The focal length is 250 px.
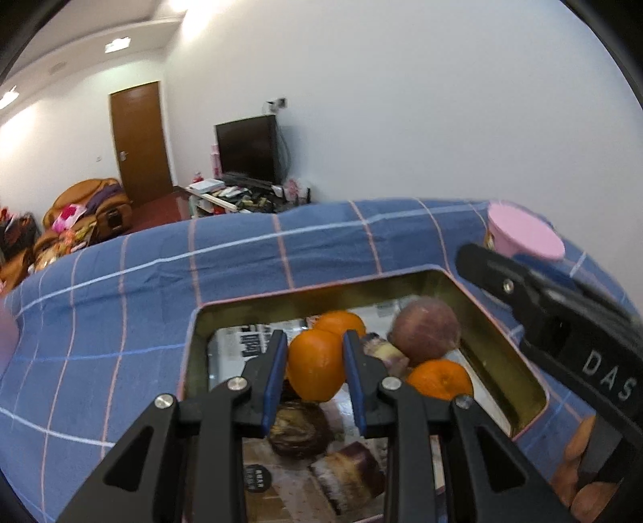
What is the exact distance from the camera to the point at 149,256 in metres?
0.21

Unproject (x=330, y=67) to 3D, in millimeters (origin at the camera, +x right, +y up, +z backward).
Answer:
(85, 1057, -919)

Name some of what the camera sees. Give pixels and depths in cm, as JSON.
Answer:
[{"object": "dark round pastry", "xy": [299, 428], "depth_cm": 11.3}, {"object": "metal tin", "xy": [502, 362], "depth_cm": 12.6}, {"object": "purple-and-cream cake slice", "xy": [347, 476], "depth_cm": 8.3}]

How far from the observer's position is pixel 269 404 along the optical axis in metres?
0.07

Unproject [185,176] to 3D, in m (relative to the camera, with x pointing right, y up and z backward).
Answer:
(-1.912, 1.465, -3.086)

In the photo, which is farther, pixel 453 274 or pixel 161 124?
pixel 161 124

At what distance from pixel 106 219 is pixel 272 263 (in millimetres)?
3160

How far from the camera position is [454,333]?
0.14m

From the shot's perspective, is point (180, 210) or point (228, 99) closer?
point (228, 99)

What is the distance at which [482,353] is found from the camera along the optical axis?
5.83 inches

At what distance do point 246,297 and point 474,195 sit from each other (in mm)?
962

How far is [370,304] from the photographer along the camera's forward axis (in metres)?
0.21

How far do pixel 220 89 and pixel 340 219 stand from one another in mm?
2296

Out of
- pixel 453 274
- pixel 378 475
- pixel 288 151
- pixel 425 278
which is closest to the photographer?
pixel 378 475

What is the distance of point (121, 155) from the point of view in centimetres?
259.8

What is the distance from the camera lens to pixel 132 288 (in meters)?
0.20

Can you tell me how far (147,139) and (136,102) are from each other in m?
0.72

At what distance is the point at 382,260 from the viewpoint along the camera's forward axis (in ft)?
0.81
